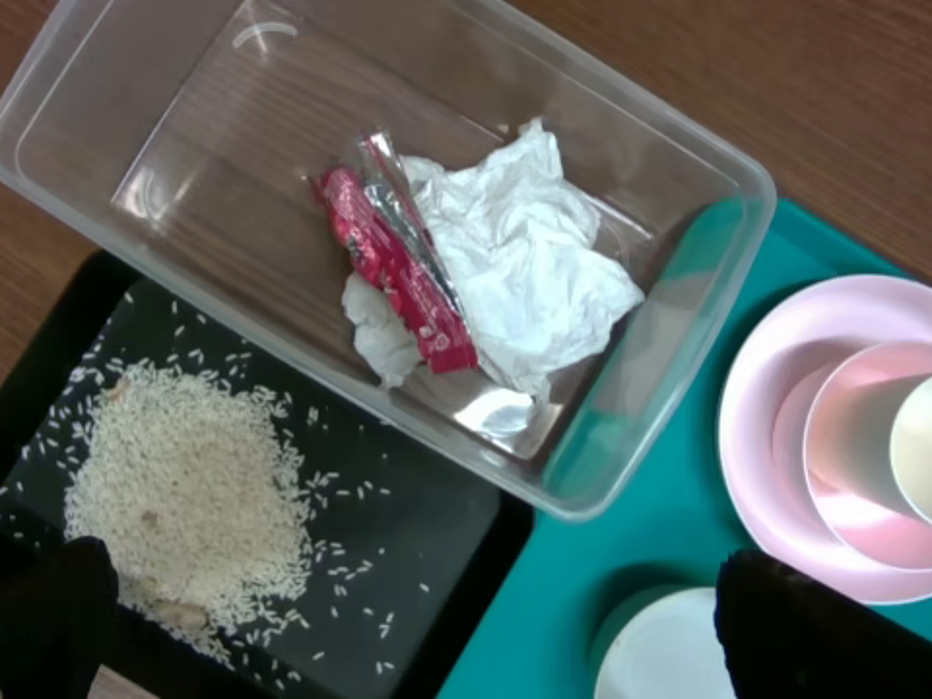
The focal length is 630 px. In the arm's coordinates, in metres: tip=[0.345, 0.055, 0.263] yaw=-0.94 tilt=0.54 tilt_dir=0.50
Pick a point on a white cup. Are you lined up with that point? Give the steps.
White cup: pixel (929, 439)
Going straight down, the gripper lands at: (382, 446)
Error right in the image: about 0.247 m
Error up in the image: about 0.010 m
Image right, in the arm's axes = (cos(yaw), sin(yaw)) = (cos(-0.94), sin(-0.94)) = (0.590, -0.808)
Image up, in the arm's axes = (-sin(yaw), cos(yaw)) = (0.808, 0.590)
Move = error right * image right + error up * image up = 0.247 * (0.590, -0.808) + 0.010 * (0.808, 0.590) = (0.154, -0.194) m
New position = tip + move = (0.345, 0.055) + (0.154, -0.194) = (0.499, -0.139) m
Distance to move = sqrt(0.154^2 + (-0.194)^2) = 0.248 m
Lined up (within 0.02 m)? 0.248 >= 0.02, so no
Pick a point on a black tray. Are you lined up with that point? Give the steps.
Black tray: pixel (449, 527)
Going straight down, the gripper lands at: (382, 446)
Error right in the image: about 0.039 m
Error up in the image: about -0.046 m
Image right, in the arm's axes = (cos(yaw), sin(yaw)) = (cos(-0.94), sin(-0.94)) = (0.590, -0.808)
Image up, in the arm's axes = (-sin(yaw), cos(yaw)) = (0.808, 0.590)
Move = error right * image right + error up * image up = 0.039 * (0.590, -0.808) + (-0.046) * (0.808, 0.590) = (-0.014, -0.059) m
New position = tip + move = (0.345, 0.055) + (-0.014, -0.059) = (0.331, -0.004) m
Distance to move = sqrt((-0.014)^2 + (-0.059)^2) = 0.061 m
Lined up (within 0.02 m)? 0.061 >= 0.02, so no
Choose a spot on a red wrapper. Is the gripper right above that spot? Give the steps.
Red wrapper: pixel (364, 185)
Going straight down, the gripper lands at: (382, 446)
Error right in the image: about -0.012 m
Error up in the image: about 0.136 m
Image right, in the arm's axes = (cos(yaw), sin(yaw)) = (cos(-0.94), sin(-0.94)) = (0.590, -0.808)
Image up, in the arm's axes = (-sin(yaw), cos(yaw)) = (0.808, 0.590)
Move = error right * image right + error up * image up = -0.012 * (0.590, -0.808) + 0.136 * (0.808, 0.590) = (0.103, 0.090) m
New position = tip + move = (0.345, 0.055) + (0.103, 0.090) = (0.448, 0.145) m
Distance to move = sqrt(0.103^2 + 0.090^2) = 0.137 m
Lined up (within 0.02 m)? 0.137 >= 0.02, so no
